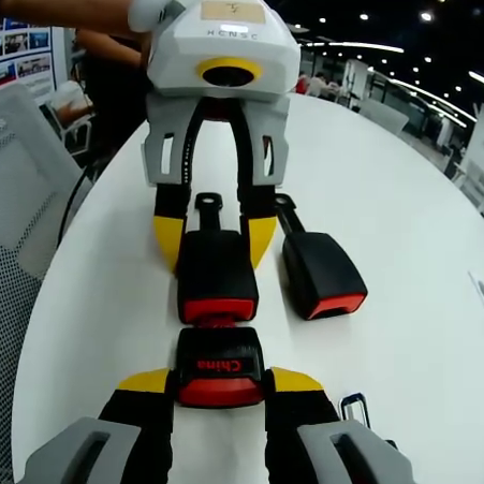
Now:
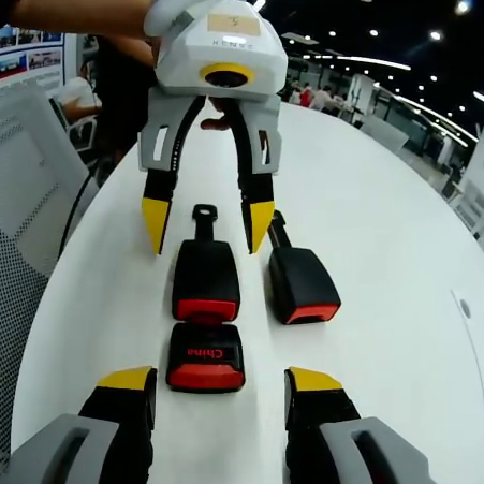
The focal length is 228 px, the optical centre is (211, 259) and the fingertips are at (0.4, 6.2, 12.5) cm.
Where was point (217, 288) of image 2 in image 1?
[230, 285]
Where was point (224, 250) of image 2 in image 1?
[234, 240]
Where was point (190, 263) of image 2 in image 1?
[197, 257]
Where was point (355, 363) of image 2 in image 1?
[380, 355]
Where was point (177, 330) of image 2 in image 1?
[184, 336]
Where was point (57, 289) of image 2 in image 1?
[54, 292]
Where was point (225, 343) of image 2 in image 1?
[242, 351]
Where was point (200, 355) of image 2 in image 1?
[213, 368]
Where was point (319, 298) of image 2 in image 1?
[343, 288]
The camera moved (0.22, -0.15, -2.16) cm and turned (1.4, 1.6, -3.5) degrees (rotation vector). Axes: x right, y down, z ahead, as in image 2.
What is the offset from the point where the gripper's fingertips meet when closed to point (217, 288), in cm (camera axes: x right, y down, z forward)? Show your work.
In image 1: (230, 285)
Lens distortion: small
With the camera's turn undone = (230, 285) rotated by (-1.4, -1.6, 3.5) degrees = (222, 292)
Disparity in x = 222 - 217 = 5 px, too small to triangulate
Estimated depth ≈ 16.4 cm
Right of the camera = (x - centre x) × depth / focal length = (217 - 211) × 16.4 / 228 = 0.4 cm
Down from the camera = (y - centre y) × depth / focal length = (288 - 259) × 16.4 / 228 = 2.1 cm
Offset = (right, down, depth) - fingertips = (0.4, 2.1, 16.4) - (0.4, 6.2, 12.5) = (0.0, -4.1, 3.9) cm
Is that point where the fingertips would close? no
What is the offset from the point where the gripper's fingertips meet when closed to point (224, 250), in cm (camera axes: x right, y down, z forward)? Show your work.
In image 1: (234, 240)
Lens distortion: small
With the camera's turn undone = (234, 240) rotated by (-1.4, -1.6, 3.5) degrees = (228, 247)
Disparity in x = 228 - 224 = 4 px, too small to triangulate
Estimated depth ≈ 19.7 cm
Right of the camera = (x - centre x) × depth / focal length = (224 - 211) × 19.7 / 228 = 1.1 cm
Down from the camera = (y - centre y) × depth / focal length = (250 - 259) × 19.7 / 228 = -0.8 cm
Offset = (right, down, depth) - fingertips = (1.1, -0.8, 19.7) - (0.4, 6.2, 12.5) = (0.7, -7.0, 7.2) cm
Is that point where the fingertips would close? no
